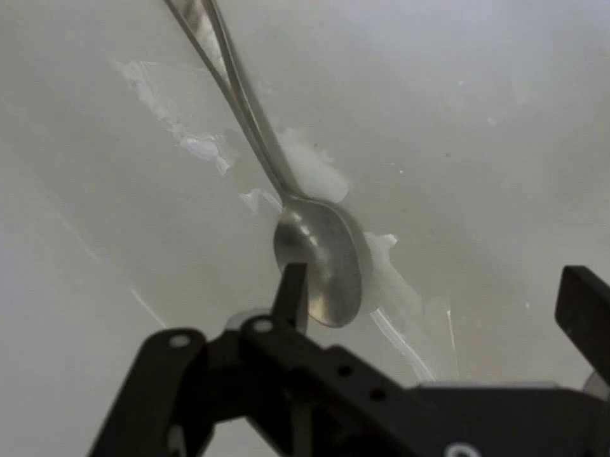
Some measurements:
The spoon @ x=317, y=248 is how far from the camera? Tell me briefly.
Answer: 0.222 m, roughly.
Would you say the surface at x=508, y=245 lies more than 0.5 m from where the camera is?
Answer: No.
How far into the scene is the surface at x=49, y=99, counting from the camera? Tell me briefly.
Answer: Its depth is about 0.266 m.
